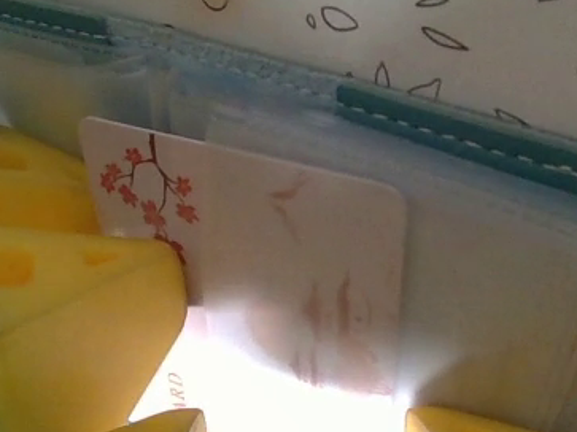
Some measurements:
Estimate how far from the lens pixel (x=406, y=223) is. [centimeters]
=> It's 8.0 cm away.
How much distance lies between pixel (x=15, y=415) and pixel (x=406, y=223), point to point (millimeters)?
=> roughly 53 mm
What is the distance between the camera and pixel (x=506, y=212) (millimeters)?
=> Its depth is about 73 mm.
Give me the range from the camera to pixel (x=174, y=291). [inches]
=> It's 3.9 in away.
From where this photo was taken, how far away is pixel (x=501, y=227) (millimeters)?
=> Close to 74 mm.
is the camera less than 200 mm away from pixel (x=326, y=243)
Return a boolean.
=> True
